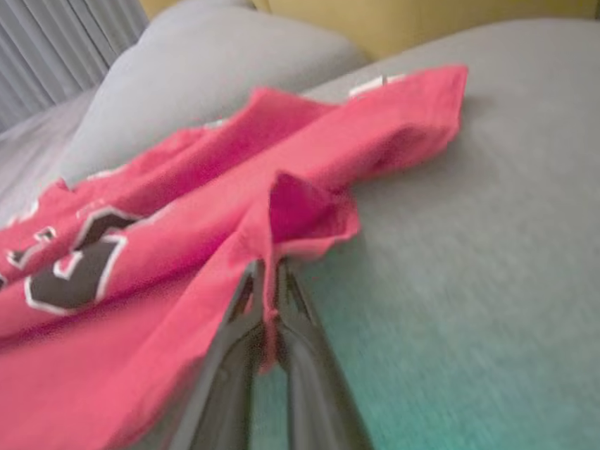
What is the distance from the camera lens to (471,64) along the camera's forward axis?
28.8cm

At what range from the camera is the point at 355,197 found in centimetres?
19.1

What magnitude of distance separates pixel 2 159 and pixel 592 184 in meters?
3.048

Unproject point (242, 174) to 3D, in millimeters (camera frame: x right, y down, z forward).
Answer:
(-32, -28, 193)

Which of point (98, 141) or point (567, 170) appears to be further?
point (98, 141)

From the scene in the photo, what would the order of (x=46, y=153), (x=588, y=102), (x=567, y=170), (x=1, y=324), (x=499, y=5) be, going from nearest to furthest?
(x=1, y=324)
(x=567, y=170)
(x=588, y=102)
(x=499, y=5)
(x=46, y=153)

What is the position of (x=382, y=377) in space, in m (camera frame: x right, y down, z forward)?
(0.028, 0.053, 0.119)

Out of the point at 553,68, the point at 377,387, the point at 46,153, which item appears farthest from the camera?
the point at 46,153

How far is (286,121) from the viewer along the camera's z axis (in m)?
0.246

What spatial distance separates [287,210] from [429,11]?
0.465 metres

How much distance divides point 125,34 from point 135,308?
12.156ft

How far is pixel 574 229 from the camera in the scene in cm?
14.6

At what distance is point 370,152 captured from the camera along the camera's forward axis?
0.576 feet

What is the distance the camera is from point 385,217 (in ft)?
0.571

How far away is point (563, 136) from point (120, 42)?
3745 millimetres

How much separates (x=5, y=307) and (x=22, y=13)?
12.696ft

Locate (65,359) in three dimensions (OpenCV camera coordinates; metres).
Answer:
(-0.102, 0.059, 0.139)

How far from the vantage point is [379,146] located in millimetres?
176

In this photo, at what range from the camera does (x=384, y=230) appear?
0.553 ft

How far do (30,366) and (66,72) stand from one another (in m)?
3.865

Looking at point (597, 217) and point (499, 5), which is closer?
point (597, 217)

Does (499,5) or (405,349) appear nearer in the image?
(405,349)

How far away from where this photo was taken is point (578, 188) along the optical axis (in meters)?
0.161
